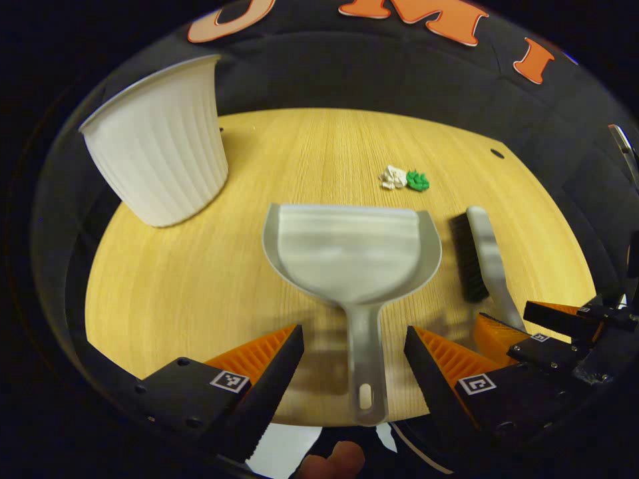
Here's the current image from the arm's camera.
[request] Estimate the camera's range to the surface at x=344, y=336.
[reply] roughly 19.9cm
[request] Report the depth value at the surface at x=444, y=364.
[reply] roughly 8.3cm
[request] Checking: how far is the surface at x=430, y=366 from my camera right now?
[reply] roughly 8.9cm
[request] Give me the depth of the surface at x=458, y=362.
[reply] roughly 8.1cm
